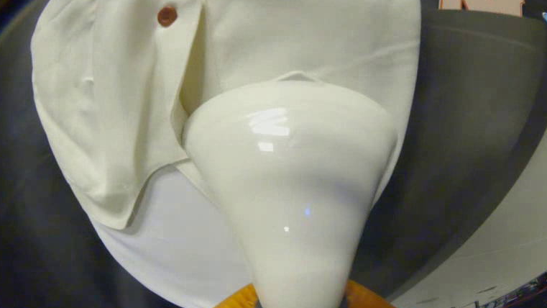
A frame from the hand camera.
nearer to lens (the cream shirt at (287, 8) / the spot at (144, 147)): The cream shirt at (287, 8)
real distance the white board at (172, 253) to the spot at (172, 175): 3.7 inches
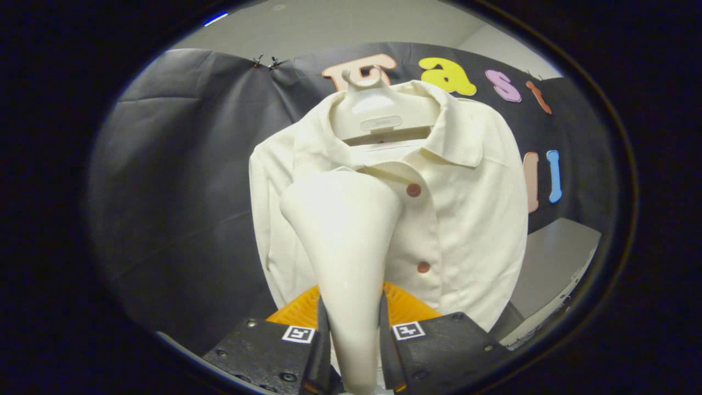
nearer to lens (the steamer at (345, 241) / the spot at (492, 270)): The steamer at (345, 241)
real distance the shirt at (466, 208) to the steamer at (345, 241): 5.8 inches
